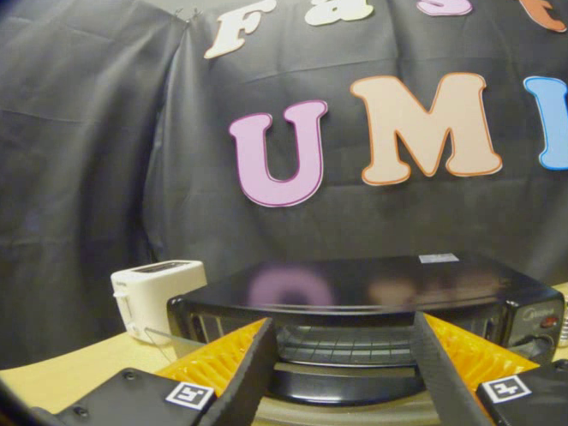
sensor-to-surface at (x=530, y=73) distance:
17 in
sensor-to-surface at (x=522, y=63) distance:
18 in
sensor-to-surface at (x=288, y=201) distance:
29 in
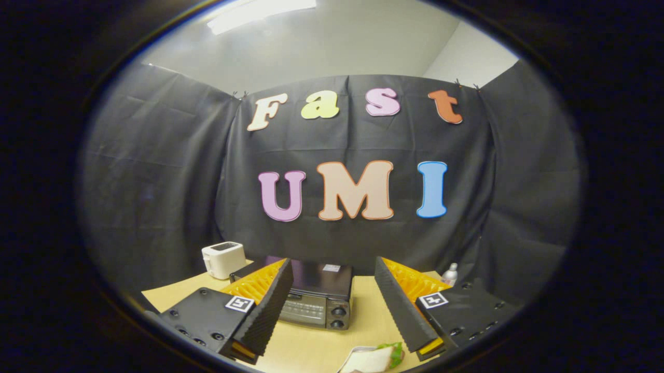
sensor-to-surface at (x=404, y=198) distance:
29 in
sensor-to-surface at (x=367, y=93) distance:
32 in
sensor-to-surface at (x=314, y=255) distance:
33 in
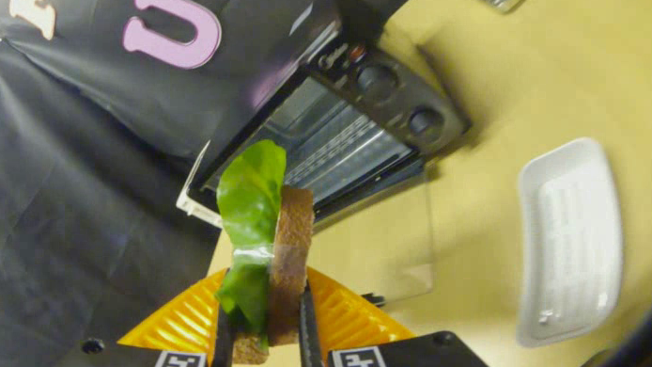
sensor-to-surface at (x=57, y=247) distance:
28 in
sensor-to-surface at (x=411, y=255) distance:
13 in
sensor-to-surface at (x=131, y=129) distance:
38 in
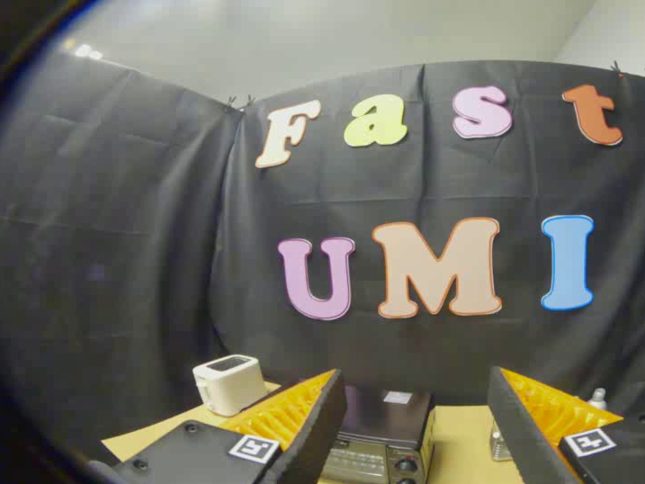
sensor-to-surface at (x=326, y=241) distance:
37 in
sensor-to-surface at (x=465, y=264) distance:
28 in
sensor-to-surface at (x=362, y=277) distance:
35 in
